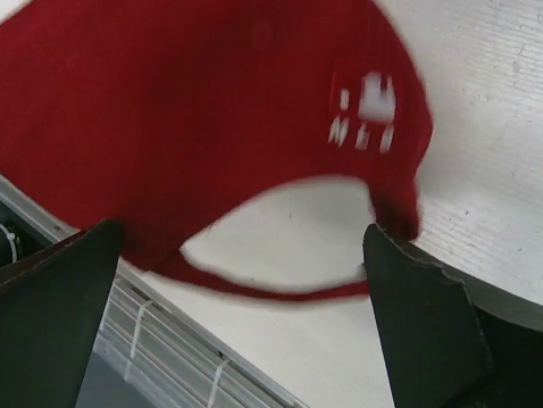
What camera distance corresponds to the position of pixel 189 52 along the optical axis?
0.13 meters

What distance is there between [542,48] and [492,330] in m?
0.23

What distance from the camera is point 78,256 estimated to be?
0.12 metres

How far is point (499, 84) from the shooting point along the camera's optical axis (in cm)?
25.2

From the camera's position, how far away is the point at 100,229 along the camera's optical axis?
0.445 feet

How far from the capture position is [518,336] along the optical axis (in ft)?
0.21

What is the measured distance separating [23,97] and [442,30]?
232 millimetres

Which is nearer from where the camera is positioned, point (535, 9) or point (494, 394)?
point (494, 394)

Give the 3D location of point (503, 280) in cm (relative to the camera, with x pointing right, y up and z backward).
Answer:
(13.8, -4.5, -26.8)

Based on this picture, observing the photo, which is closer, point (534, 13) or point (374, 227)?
point (374, 227)

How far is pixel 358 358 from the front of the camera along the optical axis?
1.069 feet

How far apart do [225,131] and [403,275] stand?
0.07 meters

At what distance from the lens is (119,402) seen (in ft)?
1.57

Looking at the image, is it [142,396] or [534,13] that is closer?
[534,13]

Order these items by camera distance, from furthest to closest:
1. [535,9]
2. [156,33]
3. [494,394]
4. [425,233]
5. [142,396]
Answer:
[142,396]
[425,233]
[535,9]
[156,33]
[494,394]

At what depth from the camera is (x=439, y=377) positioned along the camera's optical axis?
3.64 inches

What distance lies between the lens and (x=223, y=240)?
14.62 inches

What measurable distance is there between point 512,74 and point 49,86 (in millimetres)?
237

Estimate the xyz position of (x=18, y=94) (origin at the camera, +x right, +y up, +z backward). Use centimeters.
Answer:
(-7.7, 3.3, -13.0)

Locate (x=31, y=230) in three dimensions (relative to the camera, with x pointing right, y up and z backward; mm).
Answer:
(-279, -30, -507)

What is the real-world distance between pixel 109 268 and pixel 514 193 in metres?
0.23

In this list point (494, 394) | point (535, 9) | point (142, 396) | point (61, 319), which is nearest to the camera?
point (494, 394)
